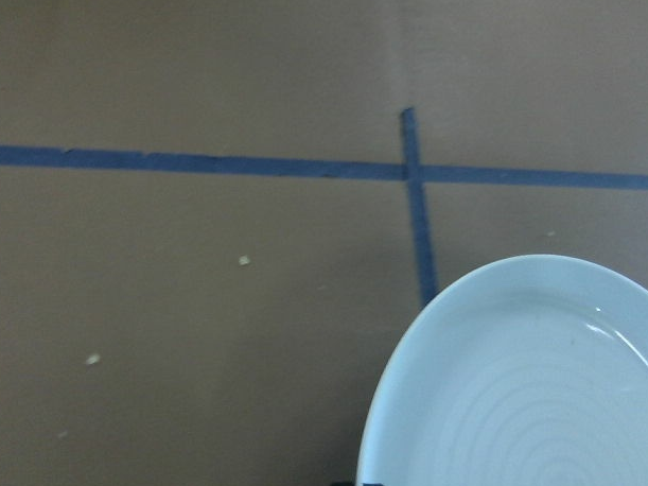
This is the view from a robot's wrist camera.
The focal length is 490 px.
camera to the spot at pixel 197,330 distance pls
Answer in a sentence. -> The distance from the camera to the spot at pixel 197,330 comes out to 208 millimetres.
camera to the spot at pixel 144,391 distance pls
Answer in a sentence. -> The distance from the camera to the spot at pixel 144,391 comes out to 195 millimetres.
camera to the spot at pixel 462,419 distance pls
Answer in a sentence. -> The distance from the camera to the spot at pixel 462,419 comes out to 197 millimetres.
